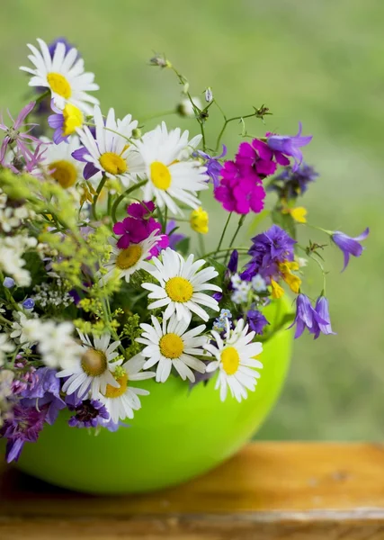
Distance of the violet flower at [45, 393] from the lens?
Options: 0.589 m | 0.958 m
0.589 m
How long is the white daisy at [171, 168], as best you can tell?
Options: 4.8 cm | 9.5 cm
4.8 cm
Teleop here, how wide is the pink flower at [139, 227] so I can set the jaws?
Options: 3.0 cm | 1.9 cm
3.0 cm
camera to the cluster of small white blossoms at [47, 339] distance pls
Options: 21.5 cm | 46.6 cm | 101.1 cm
46.6 cm
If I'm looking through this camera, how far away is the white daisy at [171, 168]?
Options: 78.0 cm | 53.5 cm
53.5 cm
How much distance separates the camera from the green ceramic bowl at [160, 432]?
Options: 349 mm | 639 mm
639 mm
